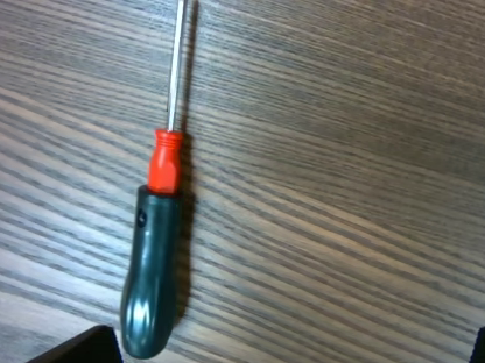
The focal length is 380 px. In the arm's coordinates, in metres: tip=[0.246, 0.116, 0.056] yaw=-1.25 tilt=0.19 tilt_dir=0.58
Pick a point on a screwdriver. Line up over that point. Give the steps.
Screwdriver: at (149, 291)
Where the gripper would land: (304, 244)
Gap right in the image ≈ -0.061 m
Gap up in the image ≈ -0.015 m
Image right, in the arm's axes = (cos(yaw), sin(yaw)) = (cos(-1.25), sin(-1.25)) = (0.315, -0.949)
Image up, in the arm's axes = (-sin(yaw), cos(yaw)) = (0.949, 0.315)
Move = gap right × image right + gap up × image up = -0.061 × (0.315, -0.949) + (-0.015) × (0.949, 0.315) = (-0.033, 0.053) m
Goal = tip + move = (0.246, 0.116) + (-0.033, 0.053) = (0.213, 0.169) m
Distance to move = √((-0.033)² + 0.053²) = 0.062 m
Lined up already (within 0.02 m)? 0.062 ≥ 0.02, so no
